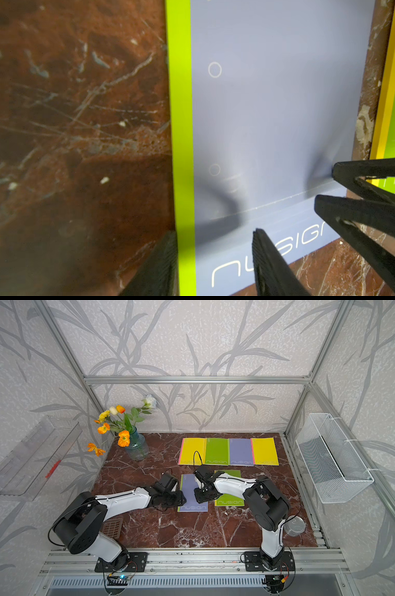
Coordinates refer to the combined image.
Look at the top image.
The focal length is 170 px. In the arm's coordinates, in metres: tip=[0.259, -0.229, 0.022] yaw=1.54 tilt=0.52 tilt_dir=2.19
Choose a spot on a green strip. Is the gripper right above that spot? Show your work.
Green strip: at (181, 120)
Going straight down, the gripper lands at: (209, 230)
Error right in the image ≈ -0.015 m
Error up in the image ≈ 0.060 m
Image right, in the arm's axes = (cos(yaw), sin(yaw)) = (cos(1.54), sin(1.54)) = (0.031, 1.000)
Image up, in the arm's axes = (-sin(yaw), cos(yaw)) = (-1.000, 0.031)
Move = error right × image right + error up × image up = -0.015 × (0.031, 1.000) + 0.060 × (-1.000, 0.031) = (-0.060, -0.013) m
Goal = tip + move = (0.259, -0.229) + (-0.060, -0.013) = (0.199, -0.242) m
Distance to move = √((-0.060)² + (-0.013)²) = 0.061 m
Lined up (within 0.02 m)? 0.061 ≥ 0.02, so no
